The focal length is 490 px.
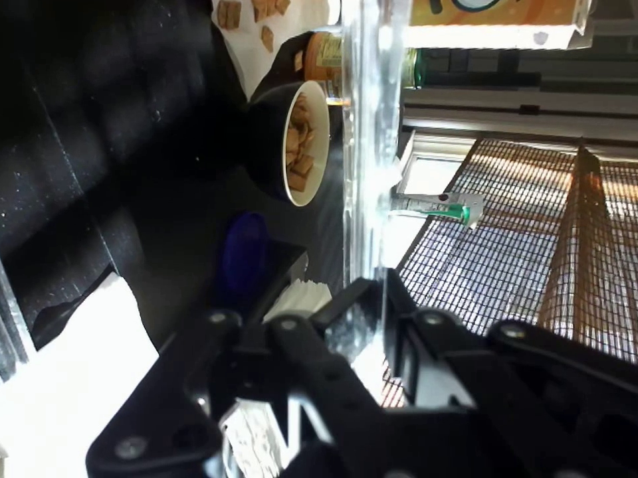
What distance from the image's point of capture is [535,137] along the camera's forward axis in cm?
247.9

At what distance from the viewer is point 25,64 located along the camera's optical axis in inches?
9.57

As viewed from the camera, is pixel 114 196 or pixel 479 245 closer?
pixel 114 196

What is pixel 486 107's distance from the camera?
2.607 metres

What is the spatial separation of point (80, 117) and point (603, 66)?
398.3 cm

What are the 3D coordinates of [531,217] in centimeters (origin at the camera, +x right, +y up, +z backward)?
(89.4, 9.1, -213.9)

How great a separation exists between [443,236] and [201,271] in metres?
1.787

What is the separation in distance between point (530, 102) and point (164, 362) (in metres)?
2.834

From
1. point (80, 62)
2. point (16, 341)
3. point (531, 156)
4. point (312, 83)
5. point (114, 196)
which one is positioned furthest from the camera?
point (531, 156)

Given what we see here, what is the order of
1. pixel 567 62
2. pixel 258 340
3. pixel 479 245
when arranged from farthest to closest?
pixel 567 62 > pixel 479 245 > pixel 258 340

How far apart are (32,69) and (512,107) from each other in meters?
2.693

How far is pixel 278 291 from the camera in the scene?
1.728 ft

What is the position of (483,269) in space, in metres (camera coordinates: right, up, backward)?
(0.643, -0.120, -1.972)

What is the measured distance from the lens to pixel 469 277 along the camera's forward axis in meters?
1.948

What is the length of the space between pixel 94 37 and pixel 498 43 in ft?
1.883

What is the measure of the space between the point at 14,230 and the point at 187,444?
22.1 cm

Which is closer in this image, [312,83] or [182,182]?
[182,182]

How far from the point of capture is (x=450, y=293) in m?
1.904

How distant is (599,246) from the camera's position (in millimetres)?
1970

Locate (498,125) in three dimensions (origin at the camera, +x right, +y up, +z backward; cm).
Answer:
(89.4, 57.0, -251.8)

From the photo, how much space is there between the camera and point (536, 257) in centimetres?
198.4

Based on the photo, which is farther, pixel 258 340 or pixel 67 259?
pixel 67 259

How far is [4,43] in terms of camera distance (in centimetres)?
23.1
